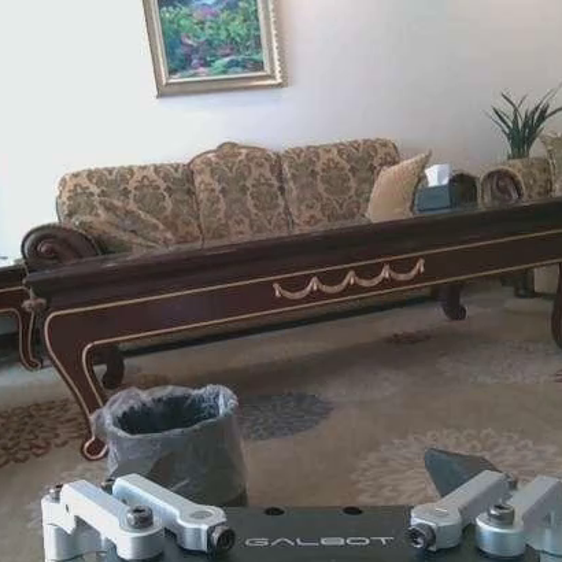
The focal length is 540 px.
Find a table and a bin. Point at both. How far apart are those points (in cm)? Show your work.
Table: pixel (313, 274), depth ≈ 142.5 cm
Bin: pixel (169, 439), depth ≈ 79.8 cm
Gap across the image ≈ 40.9 cm
Depth gap = 142.5 - 79.8 = 62.7 cm
Distance = sqrt(gap across the image^2 + depth gap^2) = sqrt(40.9^2 + 62.7^2) = 74.9 cm
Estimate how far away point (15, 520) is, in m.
1.125
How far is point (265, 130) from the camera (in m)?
3.267
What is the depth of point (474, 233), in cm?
150.8
